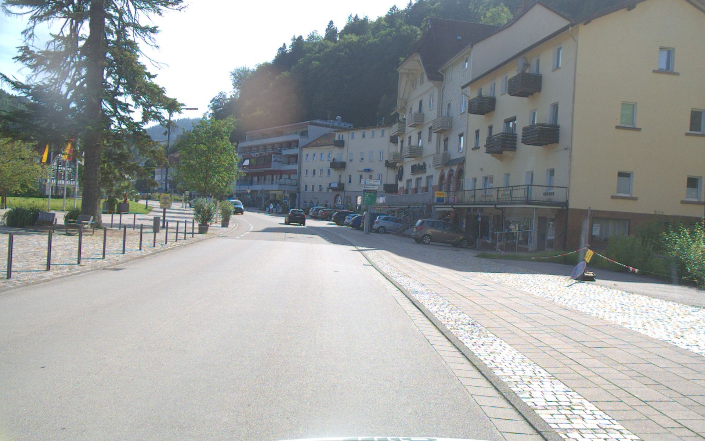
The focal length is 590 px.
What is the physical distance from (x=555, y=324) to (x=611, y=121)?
27554mm

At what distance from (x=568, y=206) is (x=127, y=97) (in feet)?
76.4

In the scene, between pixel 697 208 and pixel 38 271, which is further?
pixel 697 208

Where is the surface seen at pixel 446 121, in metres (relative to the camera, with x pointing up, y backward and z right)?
(8.35, -54.42, 8.12)

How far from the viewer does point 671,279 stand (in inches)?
777

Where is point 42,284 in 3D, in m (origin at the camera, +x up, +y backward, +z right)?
(-1.32, -12.04, -6.41)

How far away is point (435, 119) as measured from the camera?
55973 millimetres

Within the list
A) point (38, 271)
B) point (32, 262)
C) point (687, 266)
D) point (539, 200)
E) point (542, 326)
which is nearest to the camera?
point (542, 326)

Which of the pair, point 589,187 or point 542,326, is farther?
point 589,187

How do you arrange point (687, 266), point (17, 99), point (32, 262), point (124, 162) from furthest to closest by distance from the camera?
point (124, 162), point (17, 99), point (687, 266), point (32, 262)

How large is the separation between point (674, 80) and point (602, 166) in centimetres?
651

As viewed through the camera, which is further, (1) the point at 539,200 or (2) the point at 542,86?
(2) the point at 542,86

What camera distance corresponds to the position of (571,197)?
107 ft

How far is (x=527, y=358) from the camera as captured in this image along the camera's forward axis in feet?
22.3

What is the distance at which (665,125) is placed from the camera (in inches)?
1332

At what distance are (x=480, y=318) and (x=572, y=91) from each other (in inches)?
1050

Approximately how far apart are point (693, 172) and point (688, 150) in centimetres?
124

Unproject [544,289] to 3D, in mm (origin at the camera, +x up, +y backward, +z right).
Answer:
(-1626, -13962, 4386)

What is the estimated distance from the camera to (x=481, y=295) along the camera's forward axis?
1255 centimetres

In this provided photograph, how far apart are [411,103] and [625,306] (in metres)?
58.0

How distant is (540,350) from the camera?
7.24m

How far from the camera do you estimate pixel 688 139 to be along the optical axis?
112ft

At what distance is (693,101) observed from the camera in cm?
3419
